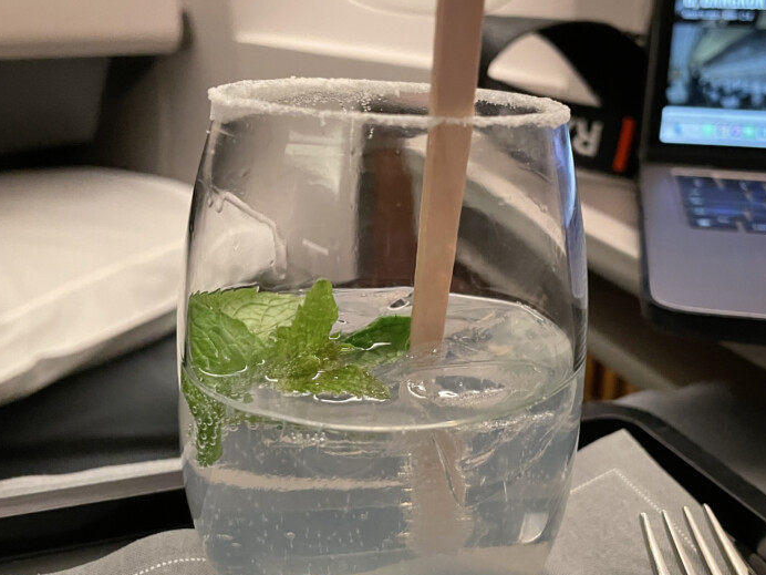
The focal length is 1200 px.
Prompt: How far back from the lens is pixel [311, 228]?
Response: Around 23.0 centimeters.

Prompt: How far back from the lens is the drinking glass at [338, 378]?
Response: Around 21.4 centimeters.

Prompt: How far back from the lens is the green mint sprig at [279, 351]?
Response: Around 21.6 centimeters.

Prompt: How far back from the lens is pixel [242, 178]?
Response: Around 21.7 centimeters.

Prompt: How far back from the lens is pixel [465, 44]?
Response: Around 19.2 centimeters.

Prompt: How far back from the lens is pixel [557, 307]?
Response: Around 23.4 centimeters.

